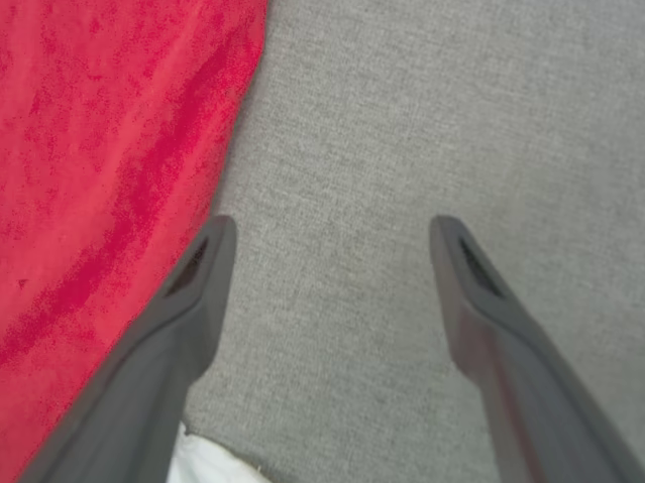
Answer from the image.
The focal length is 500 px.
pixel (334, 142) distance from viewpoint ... 8.1 inches
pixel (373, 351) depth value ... 7.8 inches
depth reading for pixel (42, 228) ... 8.3 inches
